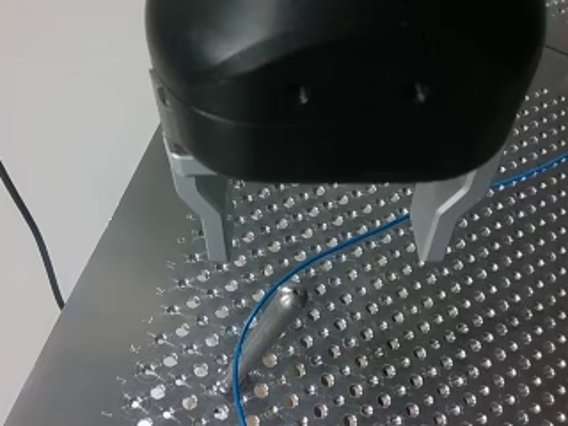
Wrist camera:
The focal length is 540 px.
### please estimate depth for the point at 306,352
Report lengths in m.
0.356 m.

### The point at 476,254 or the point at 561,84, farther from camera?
The point at 561,84.

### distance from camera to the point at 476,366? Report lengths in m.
0.381 m.

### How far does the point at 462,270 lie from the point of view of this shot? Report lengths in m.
0.416 m.

